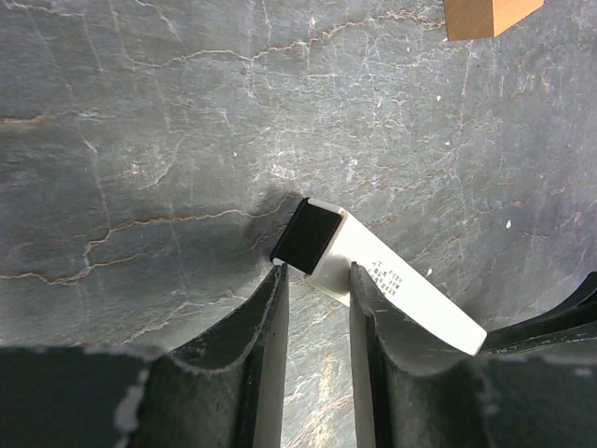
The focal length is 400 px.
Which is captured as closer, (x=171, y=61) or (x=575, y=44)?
(x=171, y=61)

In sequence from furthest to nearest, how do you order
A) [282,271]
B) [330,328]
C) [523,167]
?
[523,167], [330,328], [282,271]

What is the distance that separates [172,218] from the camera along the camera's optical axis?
0.420 ft

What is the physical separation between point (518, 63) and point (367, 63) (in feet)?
0.451

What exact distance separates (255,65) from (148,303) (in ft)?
0.276

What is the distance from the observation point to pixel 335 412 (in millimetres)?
206

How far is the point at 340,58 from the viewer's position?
154 millimetres

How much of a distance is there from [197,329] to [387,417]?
92 mm

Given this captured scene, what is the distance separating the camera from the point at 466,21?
0.589 feet

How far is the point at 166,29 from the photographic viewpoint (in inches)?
4.48

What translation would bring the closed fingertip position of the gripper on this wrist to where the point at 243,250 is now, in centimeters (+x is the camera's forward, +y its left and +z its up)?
(-0.1, 2.7, 1.0)

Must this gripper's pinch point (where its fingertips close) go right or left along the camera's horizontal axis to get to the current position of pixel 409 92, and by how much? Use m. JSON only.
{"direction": "right", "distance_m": 0.044}

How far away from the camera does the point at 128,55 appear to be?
0.110 m

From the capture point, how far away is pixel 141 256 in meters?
0.125

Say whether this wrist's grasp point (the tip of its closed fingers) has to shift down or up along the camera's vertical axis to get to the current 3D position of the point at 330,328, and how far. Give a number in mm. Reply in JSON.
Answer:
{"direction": "down", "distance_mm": 29}

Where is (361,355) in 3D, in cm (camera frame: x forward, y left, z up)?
(10.1, -1.6, -3.3)

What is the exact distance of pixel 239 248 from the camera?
0.146 m

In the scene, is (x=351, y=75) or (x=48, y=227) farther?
(x=351, y=75)

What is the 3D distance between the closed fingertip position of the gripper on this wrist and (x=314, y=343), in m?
0.049

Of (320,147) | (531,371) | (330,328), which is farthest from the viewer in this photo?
(330,328)

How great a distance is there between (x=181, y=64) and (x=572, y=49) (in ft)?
0.993

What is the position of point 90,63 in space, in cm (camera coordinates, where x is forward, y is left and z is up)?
(10.5, 5.3, 4.1)

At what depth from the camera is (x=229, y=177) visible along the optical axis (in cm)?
13.7

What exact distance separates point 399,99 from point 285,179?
71 mm

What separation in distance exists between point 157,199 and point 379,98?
10.2cm

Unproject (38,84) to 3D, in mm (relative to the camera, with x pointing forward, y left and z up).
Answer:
(100, 62, 34)

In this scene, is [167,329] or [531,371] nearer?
[531,371]
